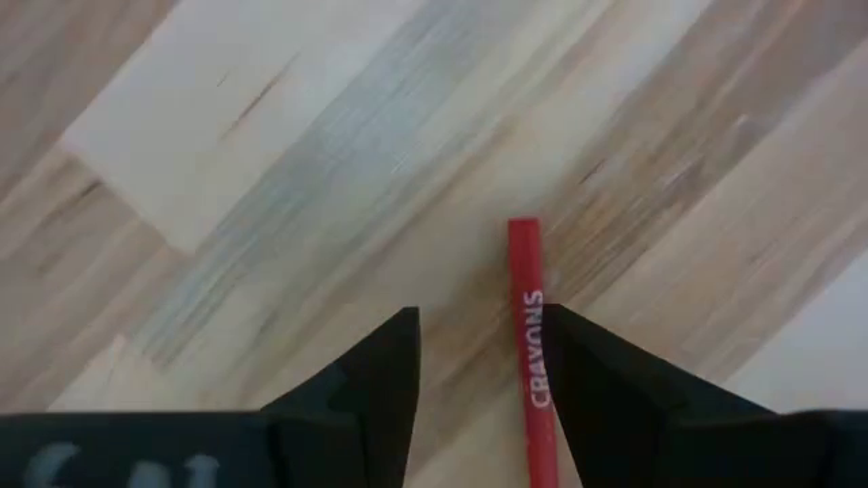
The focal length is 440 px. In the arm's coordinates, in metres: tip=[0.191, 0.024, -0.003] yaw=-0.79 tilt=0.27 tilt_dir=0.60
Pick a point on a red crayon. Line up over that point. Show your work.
Red crayon: pixel (528, 338)
Spot straight below the gripper: (474, 315)
Gap right in the picture ≈ 0.013 m
Gap up in the picture ≈ -0.004 m
Picture right, in the arm's axes = (cos(yaw), sin(yaw)) = (cos(-0.79), sin(-0.79)) = (0.704, -0.710)
Picture up, in the arm's axes = (-sin(yaw), cos(yaw)) = (0.710, 0.704)
Move = gap right * picture right + gap up * picture up = 0.013 * (0.704, -0.710) + (-0.004) * (0.710, 0.704) = (0.006, -0.012) m
Goal = tip + move = (0.191, 0.024) + (0.006, -0.012) = (0.197, 0.012) m
Distance to move = sqrt(0.006^2 + (-0.012)^2) = 0.013 m
Lined up to begin with (within 0.02 m)? 0.013 < 0.02, so yes
